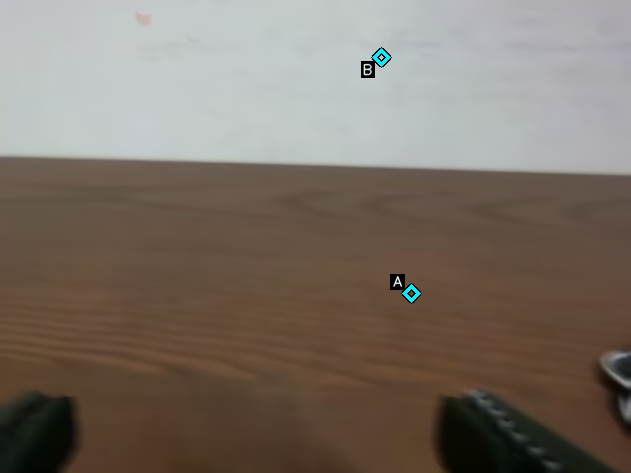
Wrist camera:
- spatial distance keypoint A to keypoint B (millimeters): 275
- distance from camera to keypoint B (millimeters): 547
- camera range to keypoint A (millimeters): 407
